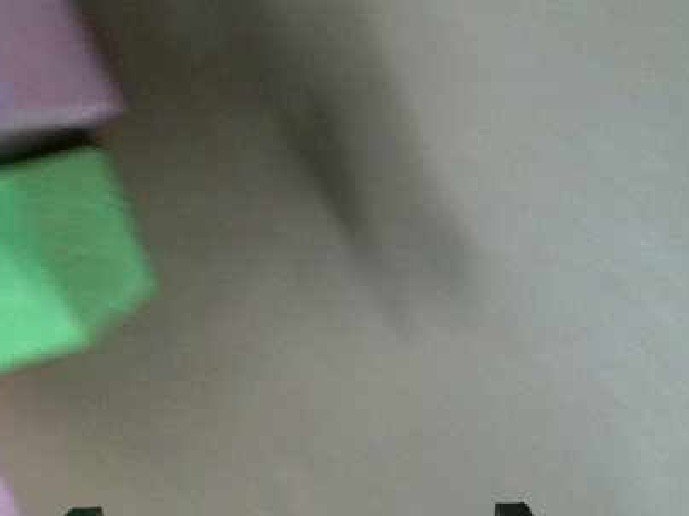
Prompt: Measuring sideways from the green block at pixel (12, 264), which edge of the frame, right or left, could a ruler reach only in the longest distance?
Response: right

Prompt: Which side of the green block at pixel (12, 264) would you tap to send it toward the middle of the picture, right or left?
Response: left

